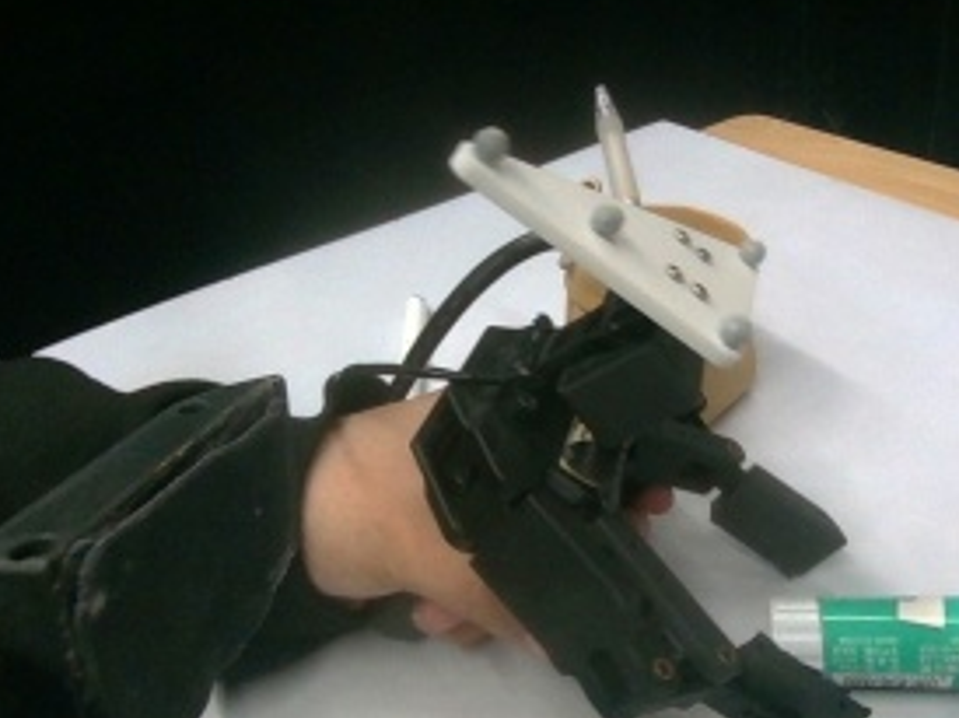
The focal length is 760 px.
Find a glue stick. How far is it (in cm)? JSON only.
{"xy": [883, 642], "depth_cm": 21.3}
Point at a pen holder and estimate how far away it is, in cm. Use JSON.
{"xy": [733, 387], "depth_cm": 32.5}
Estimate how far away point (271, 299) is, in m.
0.497
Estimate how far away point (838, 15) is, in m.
1.506
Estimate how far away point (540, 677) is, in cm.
24.5
